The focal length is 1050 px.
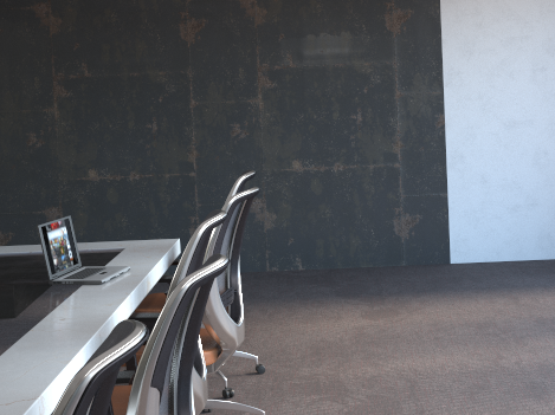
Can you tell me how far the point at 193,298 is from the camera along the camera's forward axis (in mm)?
3019

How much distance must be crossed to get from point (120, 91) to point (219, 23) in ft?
3.48

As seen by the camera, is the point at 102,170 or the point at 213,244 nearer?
the point at 213,244

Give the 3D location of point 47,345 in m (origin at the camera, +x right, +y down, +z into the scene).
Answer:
(-0.80, 0.48, 3.73)

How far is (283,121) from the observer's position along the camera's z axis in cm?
917

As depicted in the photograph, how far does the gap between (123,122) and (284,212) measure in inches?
63.8

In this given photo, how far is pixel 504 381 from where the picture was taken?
564cm

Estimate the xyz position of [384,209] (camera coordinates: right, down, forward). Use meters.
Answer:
(0.94, 0.02, 9.23)

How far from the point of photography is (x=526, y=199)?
9.17 meters

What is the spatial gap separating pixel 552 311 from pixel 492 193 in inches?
84.3

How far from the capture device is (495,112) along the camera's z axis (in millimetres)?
9102

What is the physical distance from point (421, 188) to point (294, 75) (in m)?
1.50

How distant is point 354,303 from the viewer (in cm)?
781

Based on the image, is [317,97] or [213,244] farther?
[317,97]

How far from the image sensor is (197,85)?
9.16 meters

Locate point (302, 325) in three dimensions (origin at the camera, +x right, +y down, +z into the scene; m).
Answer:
(0.17, 0.80, 7.17)

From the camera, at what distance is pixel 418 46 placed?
9060 mm

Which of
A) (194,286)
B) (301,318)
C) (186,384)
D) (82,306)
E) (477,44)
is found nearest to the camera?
(194,286)

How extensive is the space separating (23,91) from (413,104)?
135 inches

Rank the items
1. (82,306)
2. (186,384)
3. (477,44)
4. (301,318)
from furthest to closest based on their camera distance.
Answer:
1. (477,44)
2. (301,318)
3. (82,306)
4. (186,384)

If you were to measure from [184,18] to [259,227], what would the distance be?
1.95 m

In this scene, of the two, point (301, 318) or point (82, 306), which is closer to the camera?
point (82, 306)

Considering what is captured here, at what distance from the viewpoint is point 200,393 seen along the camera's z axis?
388 centimetres
